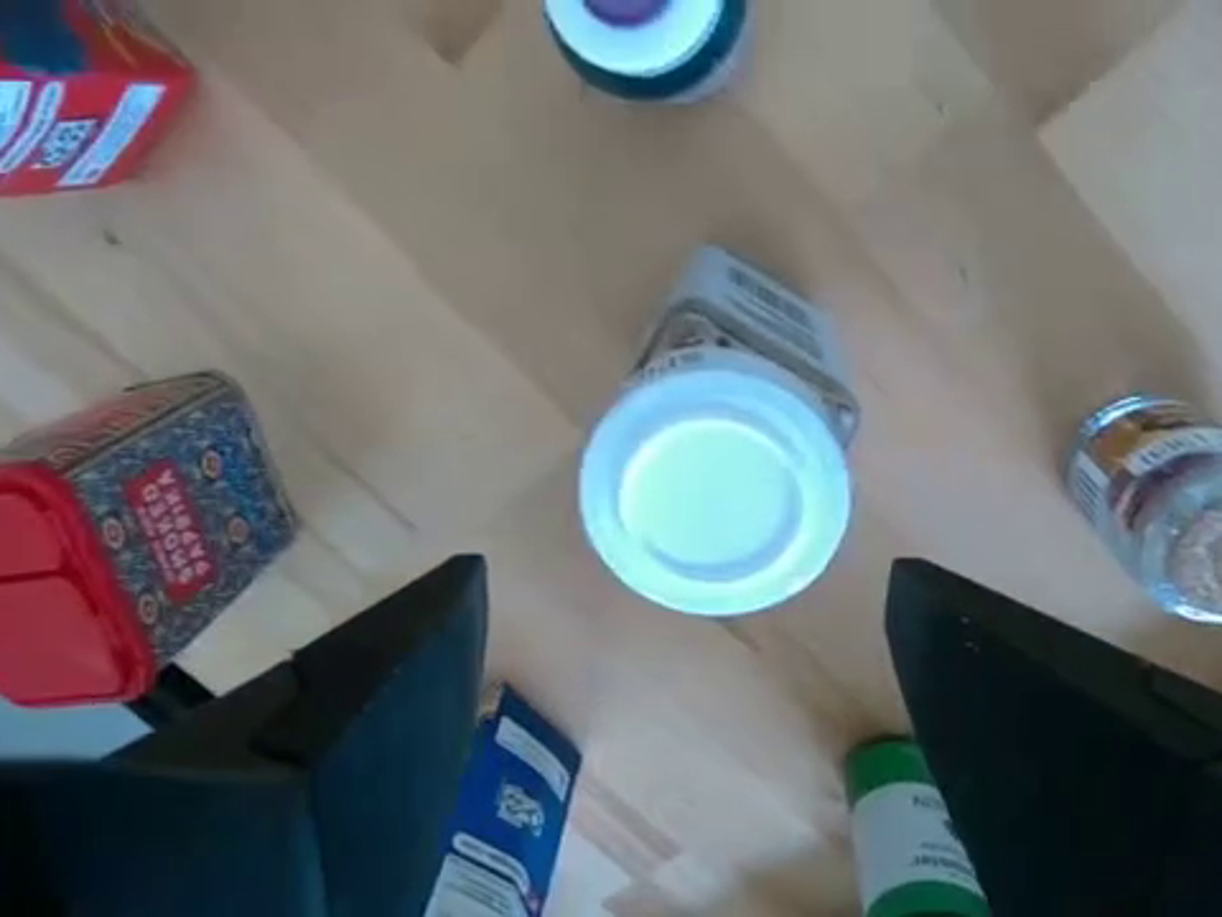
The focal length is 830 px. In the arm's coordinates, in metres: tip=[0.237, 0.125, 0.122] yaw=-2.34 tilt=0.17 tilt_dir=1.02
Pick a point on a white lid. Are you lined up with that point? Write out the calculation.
White lid: pixel (714, 462)
Spot straight below the gripper: (712, 499)
Error right in the image ≈ -0.001 m
Error up in the image ≈ 0.006 m
Image right, in the arm's axes = (cos(yaw), sin(yaw)) = (cos(-2.34), sin(-2.34)) = (-0.696, -0.718)
Image up, in the arm's axes = (-sin(yaw), cos(yaw)) = (0.718, -0.696)
Move = error right · image right + error up · image up = -0.001 · (-0.696, -0.718) + 0.006 · (0.718, -0.696) = (0.005, -0.003) m
Target = tip + move = (0.237, 0.125) + (0.005, -0.003) = (0.242, 0.122) m
Length of the move = √(0.005² + (-0.003)²) = 0.006 m
Lined up (within 0.02 m)? 0.006 < 0.02, so yes
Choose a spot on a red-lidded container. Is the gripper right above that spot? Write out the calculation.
Red-lidded container: pixel (108, 526)
Spot straight below the gripper: (712, 499)
Error right in the image ≈ -0.149 m
Error up in the image ≈ -0.036 m
Image right, in the arm's axes = (cos(yaw), sin(yaw)) = (cos(-2.34), sin(-2.34)) = (-0.696, -0.718)
Image up, in the arm's axes = (-sin(yaw), cos(yaw)) = (0.718, -0.696)
Move = error right · image right + error up · image up = -0.149 · (-0.696, -0.718) + (-0.036) · (0.718, -0.696) = (0.078, 0.132) m
Target = tip + move = (0.237, 0.125) + (0.078, 0.132) = (0.315, 0.257) m
Length of the move = √(0.078² + 0.132²) = 0.153 m
Lined up (within 0.02 m)? 0.153 ≥ 0.02, so no
